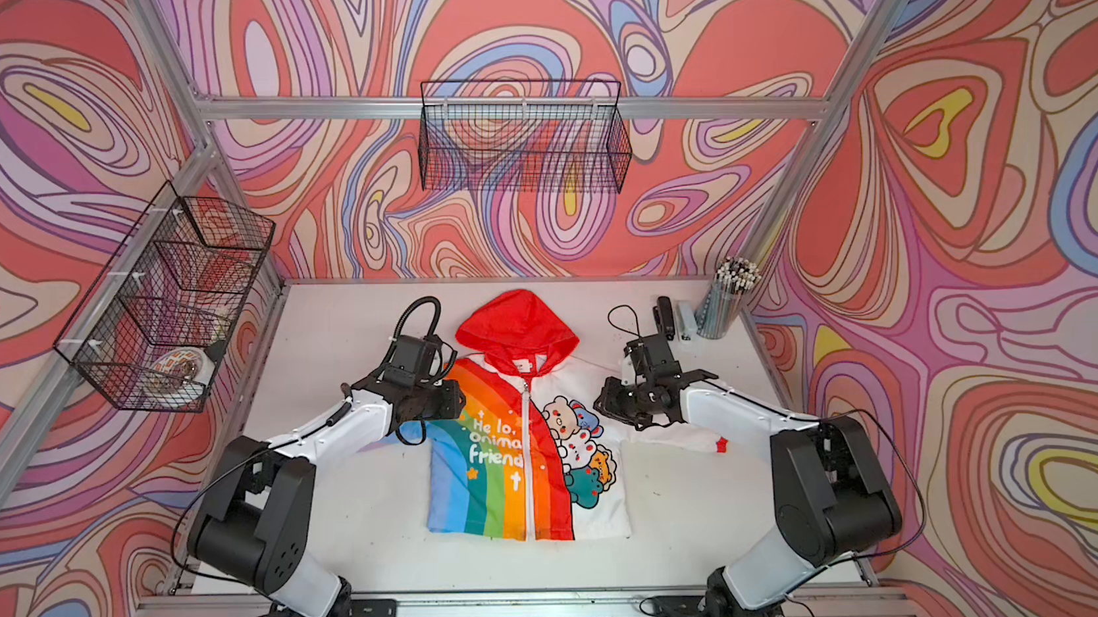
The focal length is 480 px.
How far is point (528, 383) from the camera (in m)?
1.01
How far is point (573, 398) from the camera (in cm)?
100.1
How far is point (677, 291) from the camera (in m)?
1.23
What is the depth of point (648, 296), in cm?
119.0
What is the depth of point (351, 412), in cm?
58.7
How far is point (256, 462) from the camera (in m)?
0.49
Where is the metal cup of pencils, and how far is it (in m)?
(717, 310), 1.046 m
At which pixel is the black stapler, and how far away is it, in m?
(665, 320), 1.101 m
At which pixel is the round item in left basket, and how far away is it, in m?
(177, 369), 0.748 m
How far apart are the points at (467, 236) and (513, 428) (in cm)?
48.2
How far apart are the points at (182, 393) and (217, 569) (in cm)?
30.3
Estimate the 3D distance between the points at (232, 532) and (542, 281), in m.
0.95
